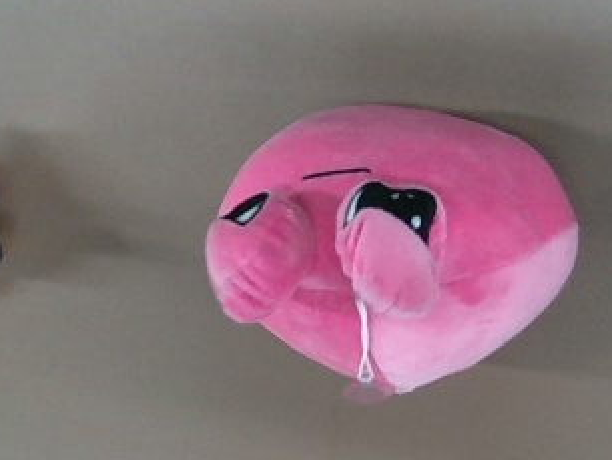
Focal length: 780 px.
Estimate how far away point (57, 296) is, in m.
0.61
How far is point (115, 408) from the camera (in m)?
0.62
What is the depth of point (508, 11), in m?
0.43
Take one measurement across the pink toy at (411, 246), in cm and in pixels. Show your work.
Real size ≈ 16.1 cm
Edge pixels: (245, 164), (540, 311)
Apparent size = sqrt((540 - 245)^2 + (311 - 164)^2) = 330 px
